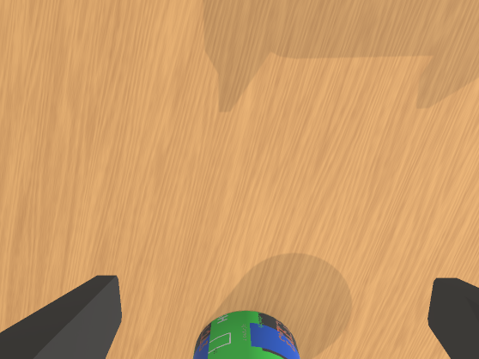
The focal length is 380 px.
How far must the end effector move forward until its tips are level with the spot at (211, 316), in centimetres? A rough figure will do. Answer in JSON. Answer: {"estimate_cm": 13}
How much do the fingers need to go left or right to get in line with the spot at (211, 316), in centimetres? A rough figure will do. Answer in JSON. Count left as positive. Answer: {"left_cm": 3}
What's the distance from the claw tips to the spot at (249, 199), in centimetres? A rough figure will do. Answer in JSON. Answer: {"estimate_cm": 13}
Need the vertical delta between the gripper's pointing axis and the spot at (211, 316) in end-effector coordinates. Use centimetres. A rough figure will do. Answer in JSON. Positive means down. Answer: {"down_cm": 9}
